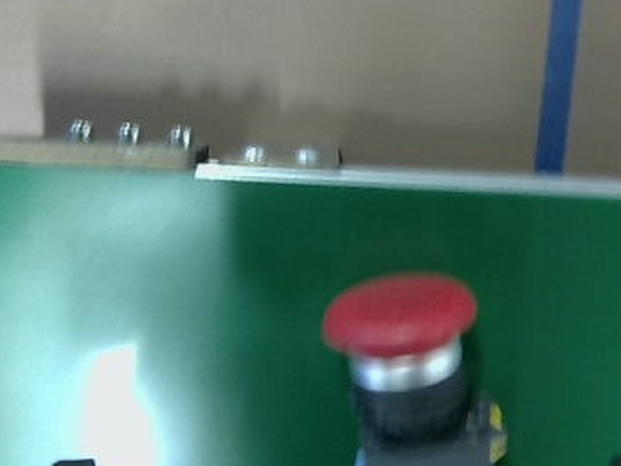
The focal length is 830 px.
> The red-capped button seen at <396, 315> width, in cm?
2.2
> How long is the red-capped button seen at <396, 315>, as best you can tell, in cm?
4.1
